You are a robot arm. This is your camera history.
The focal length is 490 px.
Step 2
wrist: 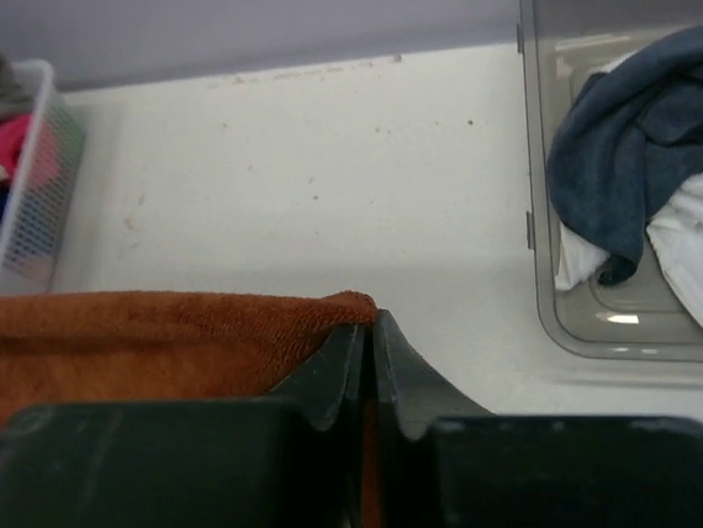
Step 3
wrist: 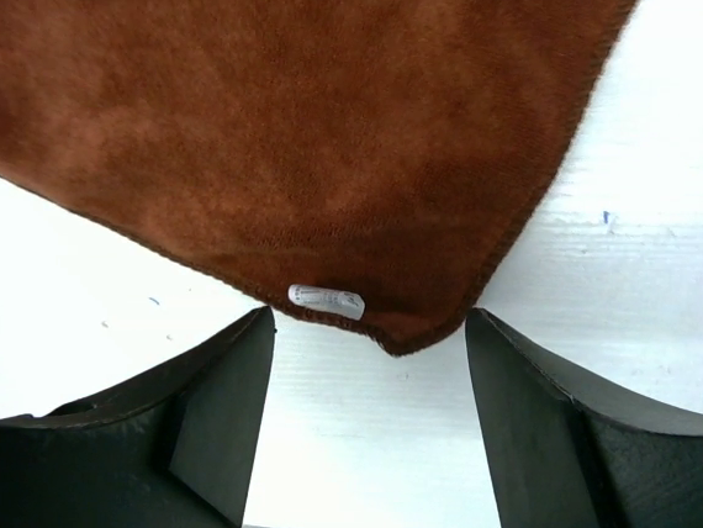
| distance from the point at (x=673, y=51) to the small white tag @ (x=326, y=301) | 13.3 centimetres. |
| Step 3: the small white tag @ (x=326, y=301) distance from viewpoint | 17.6 centimetres. |
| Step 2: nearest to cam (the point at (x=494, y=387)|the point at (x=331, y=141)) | The point at (x=494, y=387). |
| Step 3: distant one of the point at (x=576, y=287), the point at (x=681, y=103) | The point at (x=576, y=287). |
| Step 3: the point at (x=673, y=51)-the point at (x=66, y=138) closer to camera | The point at (x=673, y=51). |
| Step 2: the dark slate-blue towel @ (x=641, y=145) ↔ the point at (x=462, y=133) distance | 19.3 centimetres. |
